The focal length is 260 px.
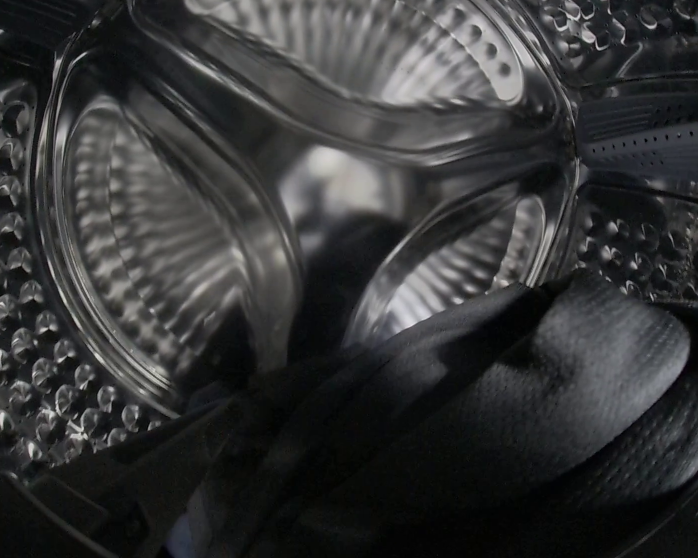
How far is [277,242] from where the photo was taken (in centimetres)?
16.1

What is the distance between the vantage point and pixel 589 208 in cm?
19.6

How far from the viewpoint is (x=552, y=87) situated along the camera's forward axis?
0.165 m

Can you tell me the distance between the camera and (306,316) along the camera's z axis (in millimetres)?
175

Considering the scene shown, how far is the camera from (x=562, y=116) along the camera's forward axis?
0.174 meters

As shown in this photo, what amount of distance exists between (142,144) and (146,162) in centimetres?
1.4

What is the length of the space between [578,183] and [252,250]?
0.313m

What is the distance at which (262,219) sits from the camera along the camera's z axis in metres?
0.156

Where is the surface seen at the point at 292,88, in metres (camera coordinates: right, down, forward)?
(-0.034, -0.114, 0.131)

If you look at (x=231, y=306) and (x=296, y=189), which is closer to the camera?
(x=296, y=189)

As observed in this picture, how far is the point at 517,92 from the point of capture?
0.173 metres

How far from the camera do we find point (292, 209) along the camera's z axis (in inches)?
6.03

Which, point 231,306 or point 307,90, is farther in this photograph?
point 231,306

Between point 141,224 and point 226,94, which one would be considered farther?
point 141,224

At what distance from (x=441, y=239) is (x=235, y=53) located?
0.629 feet

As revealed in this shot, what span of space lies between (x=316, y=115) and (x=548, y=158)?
21.7 cm

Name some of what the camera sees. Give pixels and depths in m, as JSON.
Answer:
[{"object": "drum", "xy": [173, 236], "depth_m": 0.165}]

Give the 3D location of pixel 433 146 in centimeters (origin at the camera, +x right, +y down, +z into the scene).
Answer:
(5.7, -8.9, 15.8)
